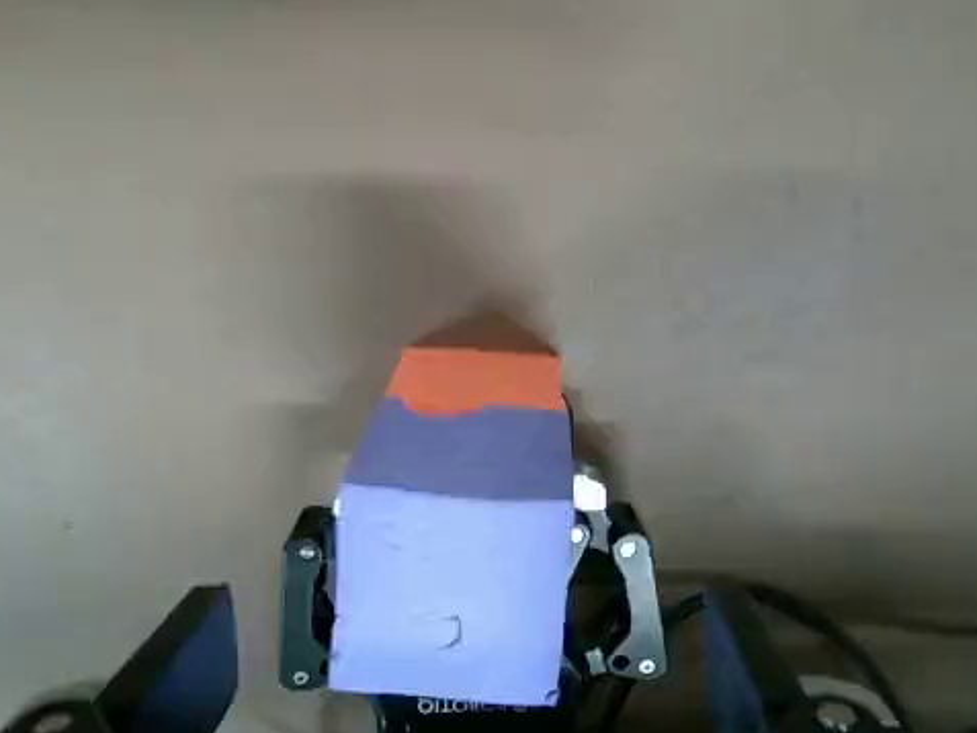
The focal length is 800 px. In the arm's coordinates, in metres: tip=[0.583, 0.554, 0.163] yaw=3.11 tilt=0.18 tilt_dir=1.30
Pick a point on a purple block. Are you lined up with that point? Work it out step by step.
Purple block: at (449, 586)
Spot straight below the gripper: (493, 476)
Error right in the picture ≈ -0.011 m
Error up in the picture ≈ -0.023 m
Picture right, in the arm's axes = (cos(yaw), sin(yaw)) = (cos(3.11), sin(3.11)) = (-1.000, 0.032)
Picture up, in the arm's axes = (-sin(yaw), cos(yaw)) = (-0.032, -1.000)
Move = error right × picture right + error up × picture up = -0.011 × (-1.000, 0.032) + (-0.023) × (-0.032, -1.000) = (0.012, 0.023) m
New position = tip + move = (0.583, 0.554) + (0.012, 0.023) = (0.595, 0.577) m
Distance to move = √(0.012² + 0.023²) = 0.026 m
Lined up (within 0.02 m)? 0.026 ≥ 0.02, so no
